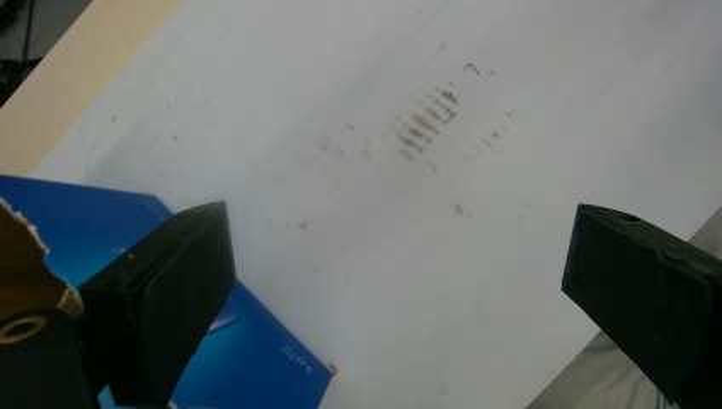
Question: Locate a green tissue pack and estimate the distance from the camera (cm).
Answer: not in this picture

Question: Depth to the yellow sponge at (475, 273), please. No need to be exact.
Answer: can't see any yellow sponge

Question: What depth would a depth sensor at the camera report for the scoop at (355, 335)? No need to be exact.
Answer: can't see any scoop

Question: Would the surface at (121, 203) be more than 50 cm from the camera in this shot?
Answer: no

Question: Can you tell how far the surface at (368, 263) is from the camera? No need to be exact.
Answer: about 34 cm

